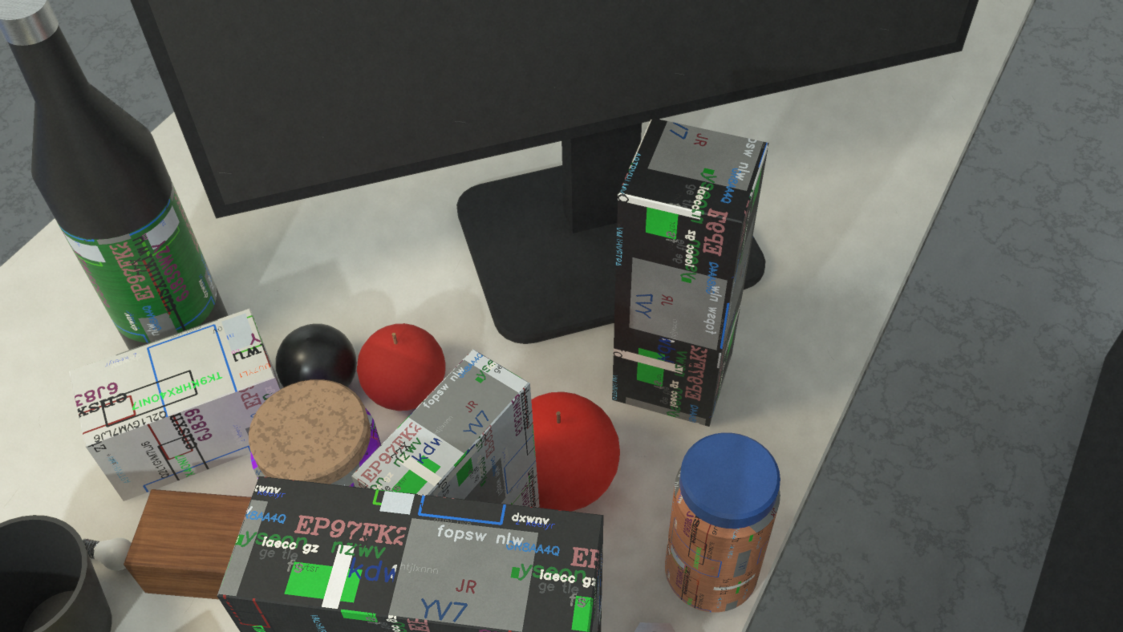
Operator: Estimate the depth separation of the surface at (360, 285) relative to the block at (185, 542). [centimeters] Round it. Answer in a sentence.
Robot: Compared with the block at (185, 542), the surface at (360, 285) is farther from the lens by 18 centimetres.
Operator: Going by depth from the camera, is the box at (174, 403) the nearer one relative to the jar at (721, 520)? (yes/no)
Robot: no
Operator: At what distance from the camera does the surface at (524, 245) appear? [centimeters] Round it. Answer in a sentence.
Robot: The surface at (524, 245) lies at roughly 87 centimetres from the camera.
Operator: how far the jar at (721, 520) from the box at (174, 403)
[centimeters] Round it. Answer in a sentence.
Robot: The straight-line distance between the jar at (721, 520) and the box at (174, 403) is 36 centimetres.
Operator: Is the surface at (764, 232) farther from the camera than the surface at (133, 558)? (yes/no)
Robot: yes
Operator: What's the straight distance from the surface at (261, 34) over to the bulb at (109, 552)? [centimeters] Round it. Answer in a sentence.
Robot: The vector from the surface at (261, 34) to the bulb at (109, 552) has a length of 34 centimetres.
Operator: Now determine: the surface at (935, 125) or the bulb at (109, 552), which is farther from the camera? Answer in a sentence.
Robot: Given the surface at (935, 125) and the bulb at (109, 552), the farther one from the lens is the surface at (935, 125).
Operator: How far back from the lens is the surface at (261, 34)? [centimeters] Round it. Answer in a sentence.
Robot: The camera's distance to the surface at (261, 34) comes out to 64 centimetres.
